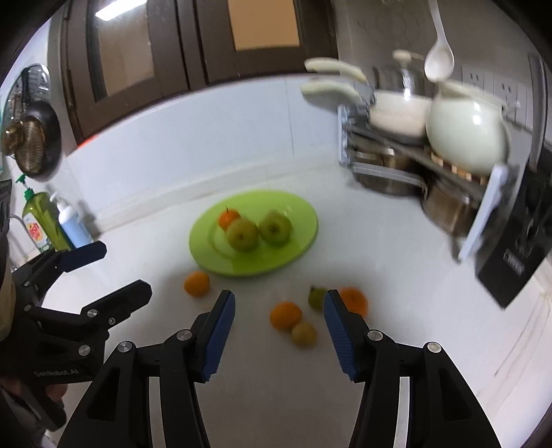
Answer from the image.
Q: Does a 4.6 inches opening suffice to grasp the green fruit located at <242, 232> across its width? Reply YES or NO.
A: YES
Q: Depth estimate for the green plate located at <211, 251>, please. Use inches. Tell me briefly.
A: It's roughly 12.9 inches from the lens.
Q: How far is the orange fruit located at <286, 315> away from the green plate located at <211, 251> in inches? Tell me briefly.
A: Around 6.7 inches.
